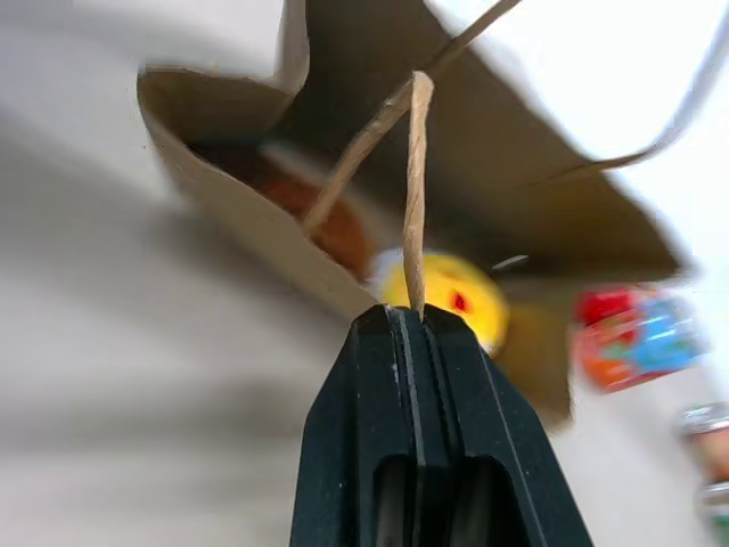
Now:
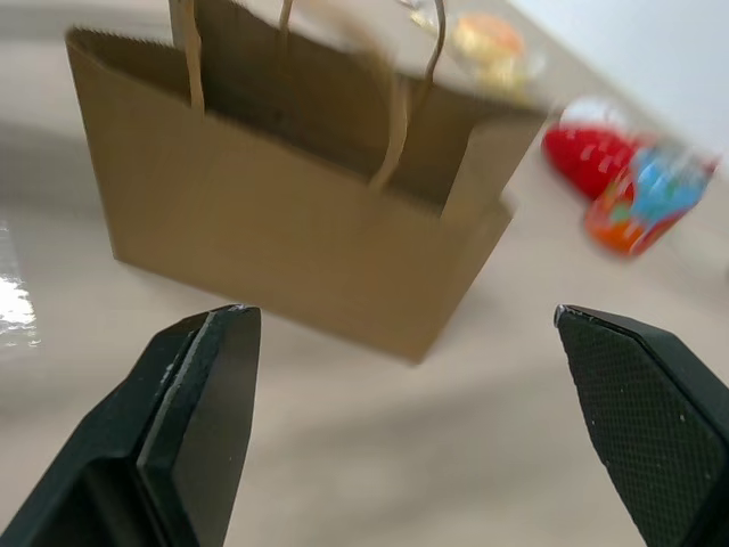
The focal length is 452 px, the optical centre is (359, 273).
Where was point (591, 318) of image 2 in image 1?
on the gripper
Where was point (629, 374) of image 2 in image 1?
on the gripper
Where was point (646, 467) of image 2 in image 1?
on the gripper
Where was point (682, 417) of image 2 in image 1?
on the gripper
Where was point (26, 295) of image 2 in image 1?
out of view
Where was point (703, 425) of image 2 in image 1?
on the gripper
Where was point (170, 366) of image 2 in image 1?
on the gripper
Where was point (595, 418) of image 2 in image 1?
on the gripper
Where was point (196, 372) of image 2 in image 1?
on the gripper
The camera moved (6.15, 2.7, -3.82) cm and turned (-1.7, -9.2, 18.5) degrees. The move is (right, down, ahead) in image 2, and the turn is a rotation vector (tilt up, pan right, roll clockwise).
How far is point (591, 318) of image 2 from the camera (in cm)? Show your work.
Same point in image 1: it moves with the camera, so can't triangulate
Depth ≈ 8.9 cm
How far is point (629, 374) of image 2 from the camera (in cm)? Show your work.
Same point in image 1: it moves with the camera, so can't triangulate
Depth ≈ 7.5 cm
